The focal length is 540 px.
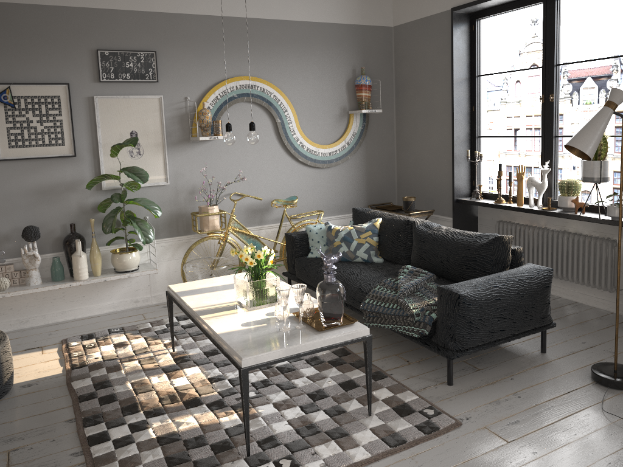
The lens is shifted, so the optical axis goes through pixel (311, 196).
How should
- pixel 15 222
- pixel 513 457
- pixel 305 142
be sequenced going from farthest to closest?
pixel 305 142, pixel 15 222, pixel 513 457

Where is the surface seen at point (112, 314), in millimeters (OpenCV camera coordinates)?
(-1744, 1031, 4725)

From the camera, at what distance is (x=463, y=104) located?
5252 millimetres

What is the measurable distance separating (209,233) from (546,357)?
2947 millimetres

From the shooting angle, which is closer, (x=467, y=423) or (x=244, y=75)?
(x=467, y=423)

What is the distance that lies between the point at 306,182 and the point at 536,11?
133 feet

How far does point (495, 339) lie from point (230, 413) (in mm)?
1625

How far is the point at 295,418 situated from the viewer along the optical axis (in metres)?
2.88

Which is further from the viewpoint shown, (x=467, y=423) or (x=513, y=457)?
(x=467, y=423)

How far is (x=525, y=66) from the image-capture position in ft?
135

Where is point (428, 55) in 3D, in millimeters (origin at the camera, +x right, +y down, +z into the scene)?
(1195, -1447, 5493)

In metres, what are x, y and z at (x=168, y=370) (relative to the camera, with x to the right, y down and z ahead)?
(-0.94, 1.13, 3.51)

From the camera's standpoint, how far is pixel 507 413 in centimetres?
287

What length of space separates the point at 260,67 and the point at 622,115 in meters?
3.29

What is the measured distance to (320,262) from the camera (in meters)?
4.65

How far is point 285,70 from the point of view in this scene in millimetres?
5391

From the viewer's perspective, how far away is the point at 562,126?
3901 cm

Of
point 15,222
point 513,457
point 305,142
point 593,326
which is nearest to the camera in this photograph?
point 513,457

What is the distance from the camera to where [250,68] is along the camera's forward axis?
522 centimetres

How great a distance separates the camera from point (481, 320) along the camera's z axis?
3145 mm

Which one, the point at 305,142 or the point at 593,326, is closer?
the point at 593,326

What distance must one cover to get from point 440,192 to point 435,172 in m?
0.21

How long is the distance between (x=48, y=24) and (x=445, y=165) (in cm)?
380
